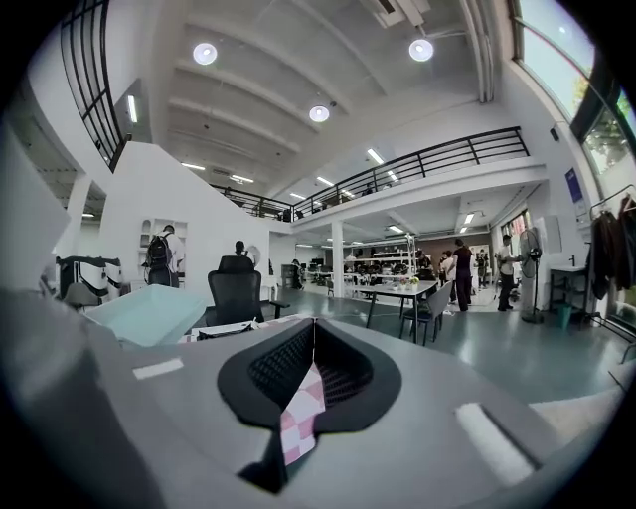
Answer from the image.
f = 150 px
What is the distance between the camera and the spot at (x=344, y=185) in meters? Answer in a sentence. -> The z-distance from the camera to the spot at (x=344, y=185) is 4.90 m.
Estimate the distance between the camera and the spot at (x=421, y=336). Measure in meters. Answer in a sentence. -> The distance between the lens and the spot at (x=421, y=336) is 1.78 m.
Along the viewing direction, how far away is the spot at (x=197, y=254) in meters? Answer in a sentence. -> The distance between the lens and the spot at (x=197, y=254) is 2.68 m.
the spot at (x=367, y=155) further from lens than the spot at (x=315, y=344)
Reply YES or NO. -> YES
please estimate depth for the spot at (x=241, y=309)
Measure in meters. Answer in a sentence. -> The distance from the camera to the spot at (x=241, y=309) is 1.27 m.
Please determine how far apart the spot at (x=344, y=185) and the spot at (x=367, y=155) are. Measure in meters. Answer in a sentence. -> The distance from the spot at (x=344, y=185) to the spot at (x=367, y=155) is 2.16 m.
